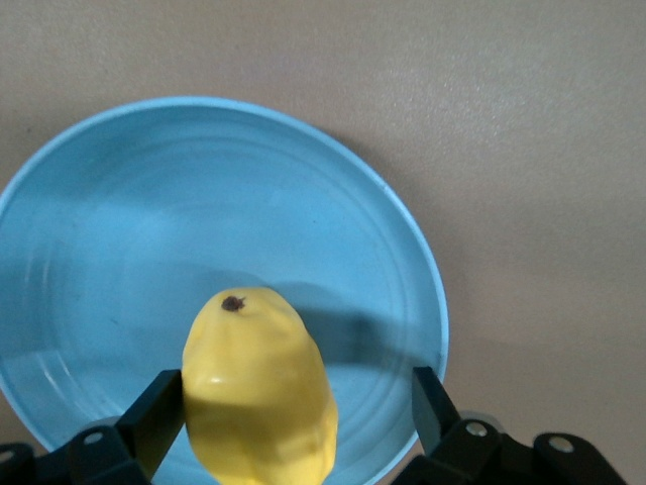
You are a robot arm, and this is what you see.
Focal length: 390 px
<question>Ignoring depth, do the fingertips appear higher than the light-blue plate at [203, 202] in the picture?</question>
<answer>No.</answer>
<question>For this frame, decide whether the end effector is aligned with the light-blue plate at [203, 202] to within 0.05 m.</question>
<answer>No.</answer>
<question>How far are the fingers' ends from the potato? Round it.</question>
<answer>0.04 m.</answer>
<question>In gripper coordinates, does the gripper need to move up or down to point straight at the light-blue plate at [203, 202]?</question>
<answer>Up.</answer>
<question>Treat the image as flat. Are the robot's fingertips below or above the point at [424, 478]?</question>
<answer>Above.</answer>
